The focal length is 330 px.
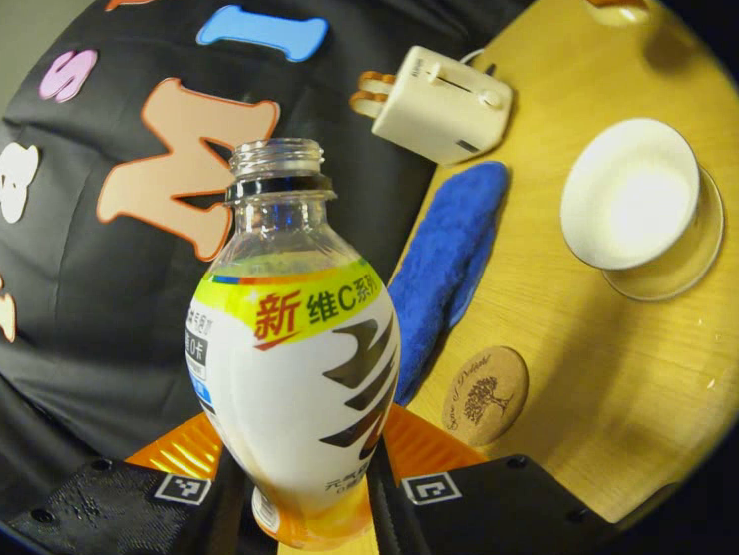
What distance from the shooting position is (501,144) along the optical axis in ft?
1.160

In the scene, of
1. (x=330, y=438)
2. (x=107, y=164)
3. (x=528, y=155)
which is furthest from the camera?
(x=107, y=164)

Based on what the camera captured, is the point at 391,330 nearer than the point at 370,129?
Yes

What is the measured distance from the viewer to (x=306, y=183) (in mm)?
80

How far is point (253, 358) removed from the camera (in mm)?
67

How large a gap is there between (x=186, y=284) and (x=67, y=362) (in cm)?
39.3

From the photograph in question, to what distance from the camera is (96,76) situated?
35.6 cm

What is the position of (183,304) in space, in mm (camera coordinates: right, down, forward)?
(-335, 61, 507)

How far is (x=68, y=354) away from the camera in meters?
0.443

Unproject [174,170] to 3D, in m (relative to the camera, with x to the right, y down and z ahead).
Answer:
(-0.335, -0.214, 0.452)

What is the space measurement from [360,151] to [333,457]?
21.59 inches

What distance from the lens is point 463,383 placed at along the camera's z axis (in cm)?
24.8

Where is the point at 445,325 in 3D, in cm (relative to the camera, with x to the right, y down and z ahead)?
(7.7, 5.4, 30.9)

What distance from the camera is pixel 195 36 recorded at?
1.316ft

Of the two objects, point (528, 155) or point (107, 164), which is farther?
point (107, 164)

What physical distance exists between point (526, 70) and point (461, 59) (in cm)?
32.1

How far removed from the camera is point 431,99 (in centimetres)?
32.5

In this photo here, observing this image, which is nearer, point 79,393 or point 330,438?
point 330,438

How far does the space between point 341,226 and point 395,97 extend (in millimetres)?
272

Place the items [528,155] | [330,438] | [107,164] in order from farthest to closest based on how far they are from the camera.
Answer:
[107,164] → [528,155] → [330,438]

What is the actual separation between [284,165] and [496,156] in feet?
1.188

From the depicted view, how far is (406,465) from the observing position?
0.273 feet

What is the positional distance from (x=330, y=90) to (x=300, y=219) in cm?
56.4
